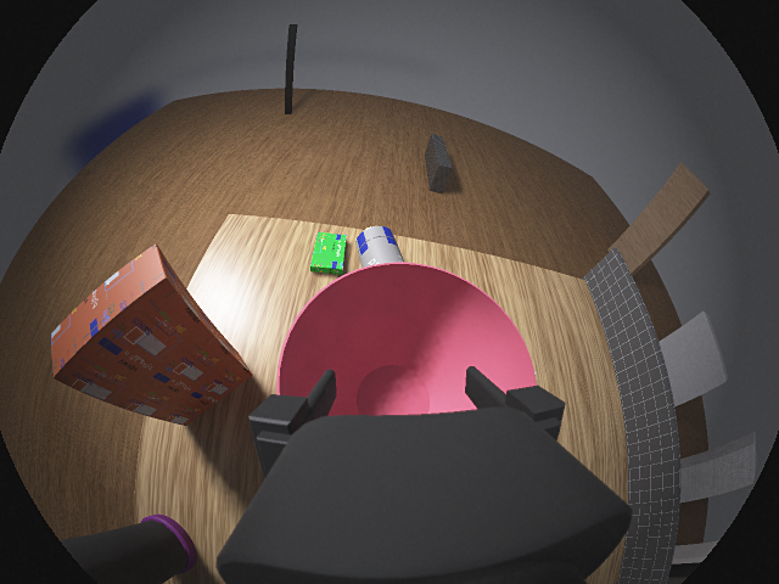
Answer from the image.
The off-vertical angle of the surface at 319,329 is 22 deg.
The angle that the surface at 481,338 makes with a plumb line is 24 deg.
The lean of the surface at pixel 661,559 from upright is 0 deg.
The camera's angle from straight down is 35 deg.
